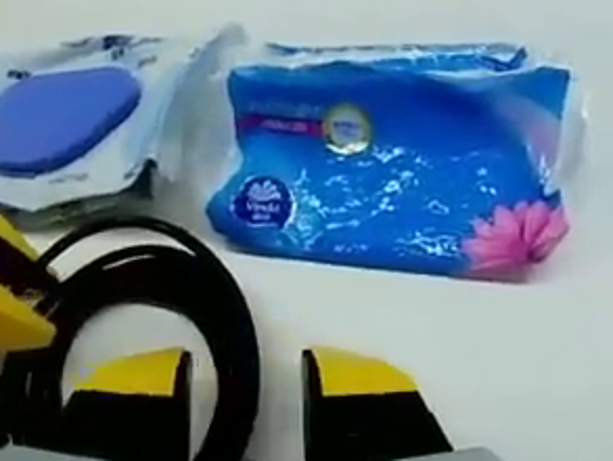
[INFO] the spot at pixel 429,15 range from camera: 0.21 m
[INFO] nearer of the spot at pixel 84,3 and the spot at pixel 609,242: The spot at pixel 609,242
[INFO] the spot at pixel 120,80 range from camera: 0.21 m
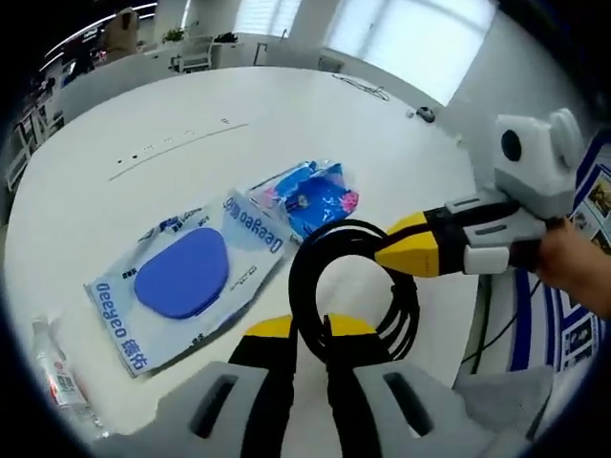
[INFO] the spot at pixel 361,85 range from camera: 1.12 m
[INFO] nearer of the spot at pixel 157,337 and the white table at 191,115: The spot at pixel 157,337
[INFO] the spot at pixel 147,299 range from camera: 0.13 m
